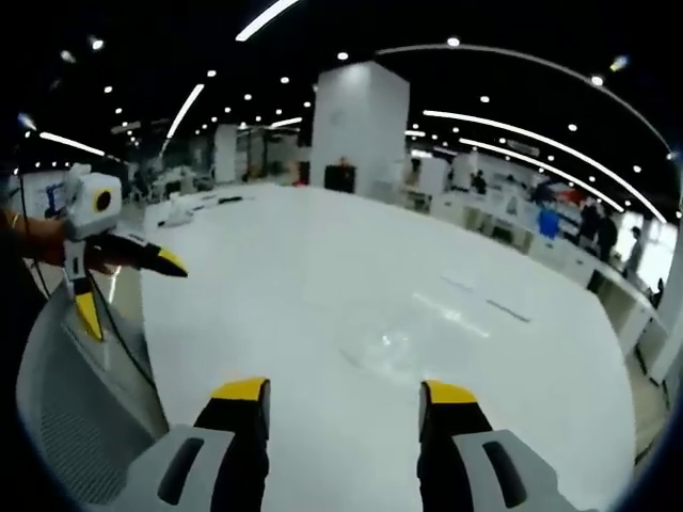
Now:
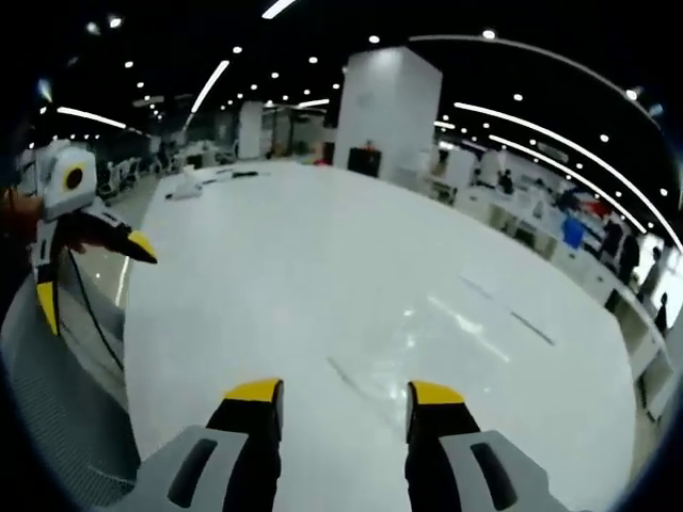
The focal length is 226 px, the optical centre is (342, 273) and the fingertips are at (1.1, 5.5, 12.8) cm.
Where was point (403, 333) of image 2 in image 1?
[394, 330]
